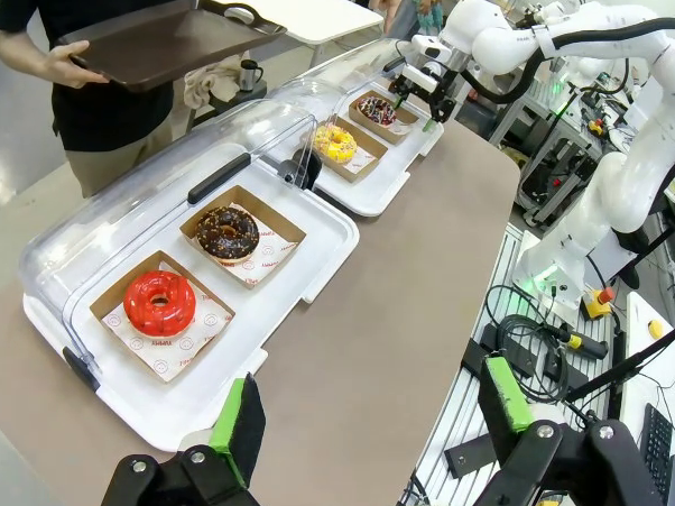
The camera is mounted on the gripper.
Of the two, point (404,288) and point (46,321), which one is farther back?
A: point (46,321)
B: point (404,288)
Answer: B
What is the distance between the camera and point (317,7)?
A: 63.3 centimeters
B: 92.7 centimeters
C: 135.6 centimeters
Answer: C
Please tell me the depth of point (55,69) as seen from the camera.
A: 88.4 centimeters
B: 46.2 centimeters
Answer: B
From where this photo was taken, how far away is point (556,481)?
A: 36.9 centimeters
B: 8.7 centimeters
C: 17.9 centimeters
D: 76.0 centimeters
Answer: B
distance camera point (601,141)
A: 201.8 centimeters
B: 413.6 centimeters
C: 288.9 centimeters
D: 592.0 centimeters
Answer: A
